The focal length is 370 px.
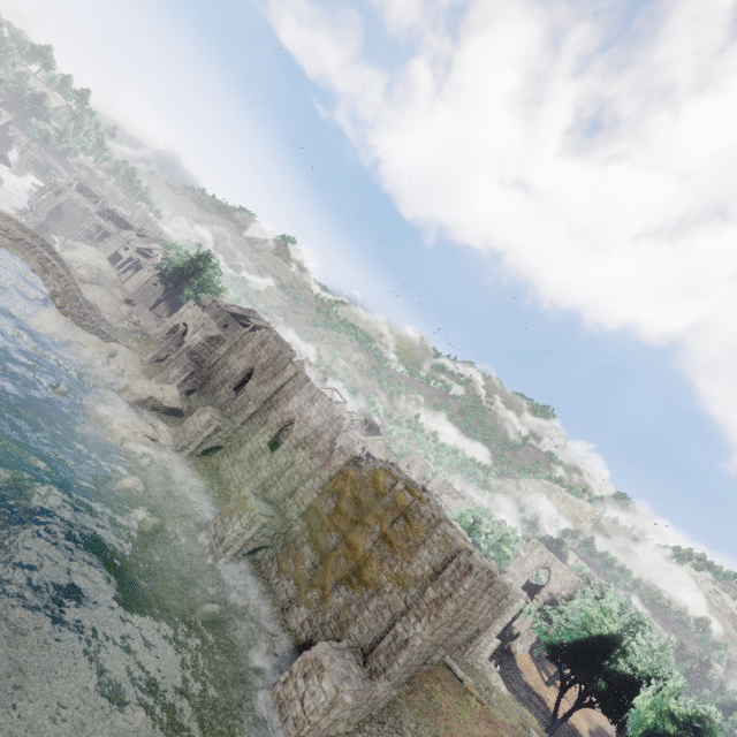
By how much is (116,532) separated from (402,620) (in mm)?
14218

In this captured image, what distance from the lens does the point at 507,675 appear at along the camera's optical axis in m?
31.9

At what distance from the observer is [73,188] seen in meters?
75.1

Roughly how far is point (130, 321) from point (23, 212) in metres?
41.3

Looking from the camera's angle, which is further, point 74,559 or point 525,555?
point 525,555

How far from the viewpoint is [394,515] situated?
65.9ft

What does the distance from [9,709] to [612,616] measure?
33.6 meters

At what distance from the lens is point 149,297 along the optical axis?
203ft

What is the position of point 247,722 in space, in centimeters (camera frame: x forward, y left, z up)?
(1384, 456, -1330)

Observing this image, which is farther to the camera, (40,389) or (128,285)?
(128,285)

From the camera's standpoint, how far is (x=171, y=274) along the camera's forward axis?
54188 millimetres

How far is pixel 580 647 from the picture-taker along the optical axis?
26.9 metres

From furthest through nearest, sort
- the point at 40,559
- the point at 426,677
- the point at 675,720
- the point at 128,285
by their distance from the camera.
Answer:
the point at 128,285 → the point at 675,720 → the point at 426,677 → the point at 40,559

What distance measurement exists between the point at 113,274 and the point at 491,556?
7047cm

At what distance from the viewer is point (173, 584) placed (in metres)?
17.3

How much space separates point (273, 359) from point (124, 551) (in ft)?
60.6

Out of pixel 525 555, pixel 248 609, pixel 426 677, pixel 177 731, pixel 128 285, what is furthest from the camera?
pixel 128 285

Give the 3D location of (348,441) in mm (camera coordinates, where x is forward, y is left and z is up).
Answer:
(54656, 2989, -10846)

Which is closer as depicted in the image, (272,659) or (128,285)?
(272,659)

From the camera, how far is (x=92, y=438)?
22.4 metres

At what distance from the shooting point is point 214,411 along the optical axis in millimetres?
28875

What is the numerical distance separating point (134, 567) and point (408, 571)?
1283cm

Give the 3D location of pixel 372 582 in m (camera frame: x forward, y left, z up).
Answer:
(18.95, -0.21, -10.99)
